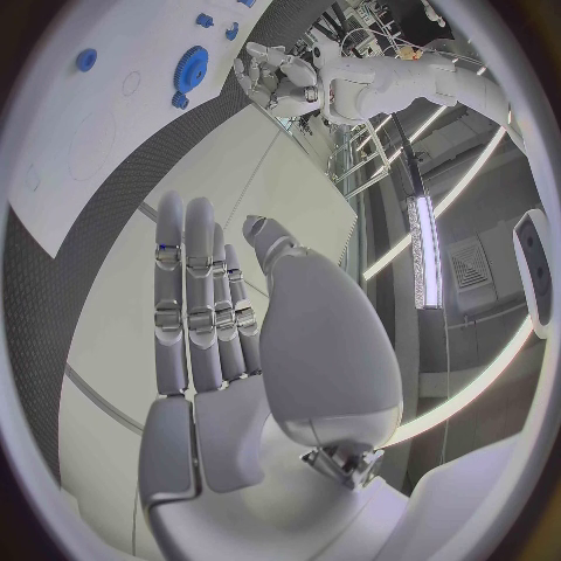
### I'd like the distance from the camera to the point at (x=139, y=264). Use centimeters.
85 cm

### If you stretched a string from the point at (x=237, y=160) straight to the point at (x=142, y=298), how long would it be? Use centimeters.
107 cm

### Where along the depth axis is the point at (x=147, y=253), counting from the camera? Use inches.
34 in

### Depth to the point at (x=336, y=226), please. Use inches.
53 in

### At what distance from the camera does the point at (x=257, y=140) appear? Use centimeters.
104 cm

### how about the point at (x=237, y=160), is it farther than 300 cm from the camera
no

